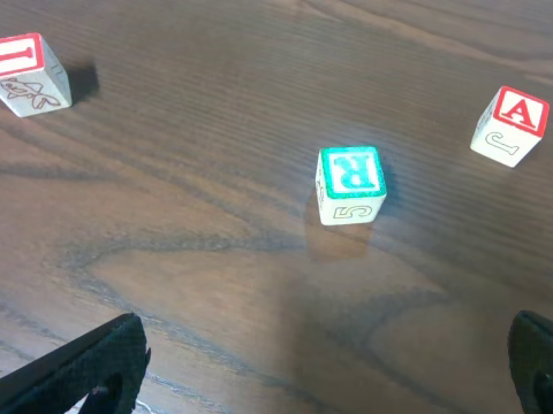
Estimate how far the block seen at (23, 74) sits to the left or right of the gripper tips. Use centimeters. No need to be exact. Left 16 centimeters.
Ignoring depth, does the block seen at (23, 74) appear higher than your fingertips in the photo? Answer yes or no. Yes.
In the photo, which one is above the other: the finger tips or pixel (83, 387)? The finger tips.
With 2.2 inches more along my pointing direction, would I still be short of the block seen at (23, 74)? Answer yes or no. Yes.
